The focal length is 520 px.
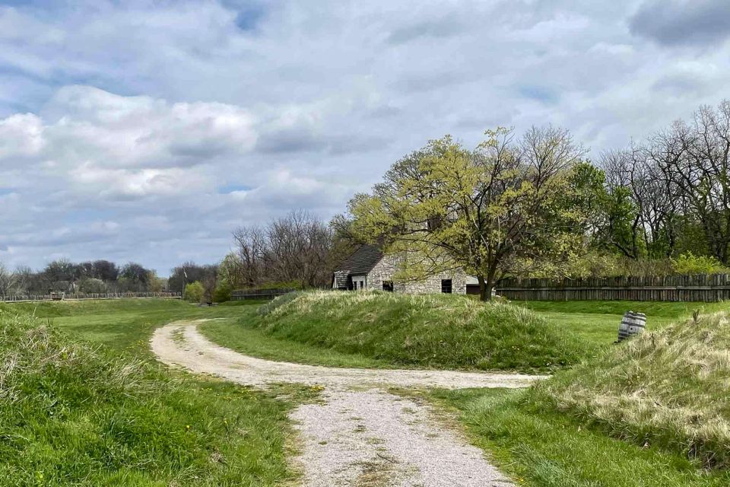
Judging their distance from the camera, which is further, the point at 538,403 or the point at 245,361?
the point at 245,361

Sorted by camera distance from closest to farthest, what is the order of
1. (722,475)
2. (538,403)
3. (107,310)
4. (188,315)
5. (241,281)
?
(722,475), (538,403), (188,315), (107,310), (241,281)

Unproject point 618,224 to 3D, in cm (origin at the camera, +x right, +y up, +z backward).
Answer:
(2426, 178, -4997)

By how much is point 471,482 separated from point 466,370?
30.5 feet

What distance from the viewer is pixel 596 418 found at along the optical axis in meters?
7.78

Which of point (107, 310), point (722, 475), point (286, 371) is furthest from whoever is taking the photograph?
point (107, 310)

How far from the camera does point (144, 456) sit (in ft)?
17.5

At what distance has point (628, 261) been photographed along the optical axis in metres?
41.9

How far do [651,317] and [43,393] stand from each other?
27341 mm

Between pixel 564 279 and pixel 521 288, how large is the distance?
16.3 ft

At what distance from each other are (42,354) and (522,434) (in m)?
6.52

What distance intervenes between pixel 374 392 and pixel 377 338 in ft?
22.8

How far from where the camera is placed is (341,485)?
18.7ft

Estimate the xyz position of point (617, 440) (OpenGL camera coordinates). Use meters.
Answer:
(3.41, -2.66, -7.06)

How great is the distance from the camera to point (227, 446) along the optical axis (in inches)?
253

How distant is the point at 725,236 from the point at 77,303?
197ft

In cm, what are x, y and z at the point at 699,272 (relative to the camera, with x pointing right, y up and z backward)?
(2012, -171, -3138)

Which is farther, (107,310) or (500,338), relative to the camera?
(107,310)

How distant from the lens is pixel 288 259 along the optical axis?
217 ft

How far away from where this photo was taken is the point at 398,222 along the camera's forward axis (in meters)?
28.1

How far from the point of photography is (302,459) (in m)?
6.69

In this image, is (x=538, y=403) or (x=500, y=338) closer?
(x=538, y=403)

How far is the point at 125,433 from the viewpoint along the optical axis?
555cm
